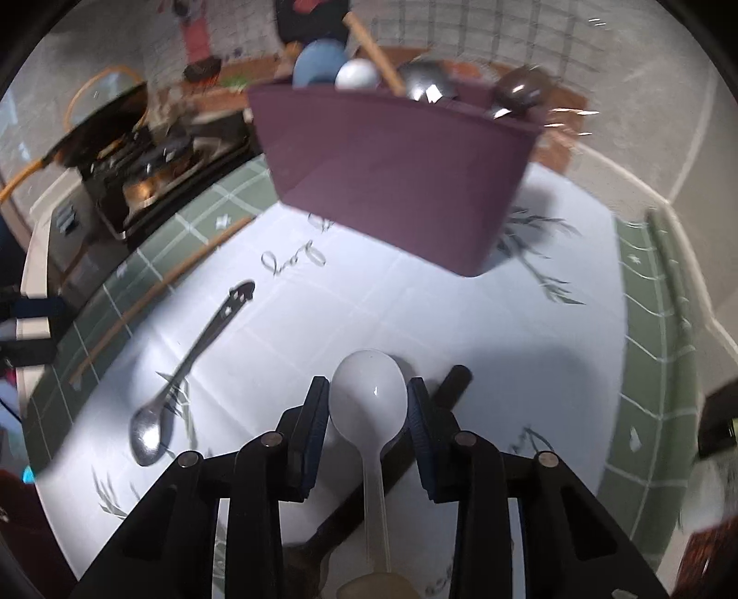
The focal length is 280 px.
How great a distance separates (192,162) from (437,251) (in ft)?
1.096

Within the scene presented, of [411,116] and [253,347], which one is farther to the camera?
[253,347]

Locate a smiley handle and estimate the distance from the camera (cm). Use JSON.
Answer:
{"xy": [184, 363], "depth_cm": 14.1}

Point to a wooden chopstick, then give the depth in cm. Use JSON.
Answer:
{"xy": [156, 290], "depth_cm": 17.2}

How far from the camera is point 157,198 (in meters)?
0.232

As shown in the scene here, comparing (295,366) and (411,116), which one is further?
(295,366)

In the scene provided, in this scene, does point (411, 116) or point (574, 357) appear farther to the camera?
point (574, 357)

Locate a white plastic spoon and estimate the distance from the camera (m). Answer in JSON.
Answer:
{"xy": [369, 392], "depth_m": 0.120}

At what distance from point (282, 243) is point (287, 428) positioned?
0.467ft

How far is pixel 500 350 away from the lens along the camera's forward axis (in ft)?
0.473

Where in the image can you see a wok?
(101, 124)

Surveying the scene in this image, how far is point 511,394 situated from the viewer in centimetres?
13.0

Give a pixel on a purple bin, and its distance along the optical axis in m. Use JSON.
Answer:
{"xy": [392, 175], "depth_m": 0.140}

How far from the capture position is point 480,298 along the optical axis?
16.4 centimetres

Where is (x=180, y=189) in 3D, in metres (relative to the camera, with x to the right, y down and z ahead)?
(-0.210, -0.139, 0.244)

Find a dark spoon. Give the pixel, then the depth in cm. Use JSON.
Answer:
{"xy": [455, 379], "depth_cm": 13.6}

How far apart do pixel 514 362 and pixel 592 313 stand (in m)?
0.084

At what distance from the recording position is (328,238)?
19.5cm

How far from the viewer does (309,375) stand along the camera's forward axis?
139mm

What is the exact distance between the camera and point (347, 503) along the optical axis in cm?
10.3

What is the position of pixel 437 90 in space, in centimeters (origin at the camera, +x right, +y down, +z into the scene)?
(4.4, -14.0, 13.3)

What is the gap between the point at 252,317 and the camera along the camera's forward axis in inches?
6.26

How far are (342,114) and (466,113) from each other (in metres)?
0.065
